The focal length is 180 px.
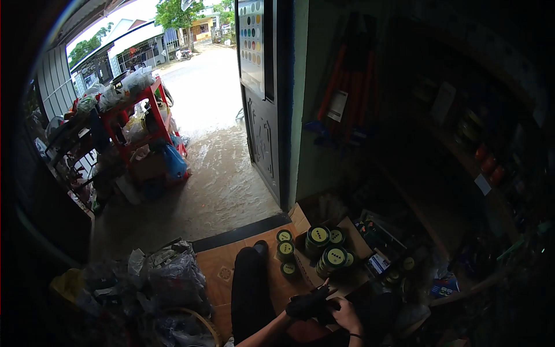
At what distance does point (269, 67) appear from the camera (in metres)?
0.623

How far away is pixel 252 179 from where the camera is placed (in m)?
1.537

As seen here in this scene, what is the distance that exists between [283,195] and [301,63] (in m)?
0.842

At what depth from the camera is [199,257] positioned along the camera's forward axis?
1.026 meters

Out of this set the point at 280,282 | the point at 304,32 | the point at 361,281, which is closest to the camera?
the point at 304,32

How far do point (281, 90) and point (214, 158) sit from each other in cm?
129.1

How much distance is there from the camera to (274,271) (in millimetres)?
983

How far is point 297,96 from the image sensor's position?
1.994 feet

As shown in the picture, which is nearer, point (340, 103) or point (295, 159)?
point (340, 103)

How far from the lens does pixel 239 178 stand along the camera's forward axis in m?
1.535

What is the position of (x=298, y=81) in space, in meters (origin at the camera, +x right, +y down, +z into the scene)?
(0.039, -0.345, 0.565)

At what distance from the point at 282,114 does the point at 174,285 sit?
1013 mm

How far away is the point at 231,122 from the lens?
2.171 m

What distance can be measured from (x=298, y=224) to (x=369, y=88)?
83.3 centimetres

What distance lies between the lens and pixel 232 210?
4.366ft

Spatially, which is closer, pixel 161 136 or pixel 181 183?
pixel 161 136

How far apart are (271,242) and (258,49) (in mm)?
1115

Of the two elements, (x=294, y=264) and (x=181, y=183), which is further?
(x=181, y=183)

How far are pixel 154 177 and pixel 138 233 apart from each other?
0.574 meters

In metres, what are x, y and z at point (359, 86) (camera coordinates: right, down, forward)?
(0.250, -0.318, 0.520)

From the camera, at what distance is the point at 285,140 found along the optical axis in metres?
0.842

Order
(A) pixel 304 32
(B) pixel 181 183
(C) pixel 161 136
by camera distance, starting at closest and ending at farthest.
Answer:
(A) pixel 304 32
(C) pixel 161 136
(B) pixel 181 183

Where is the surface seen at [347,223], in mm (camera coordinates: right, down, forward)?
(312, 234, 868)
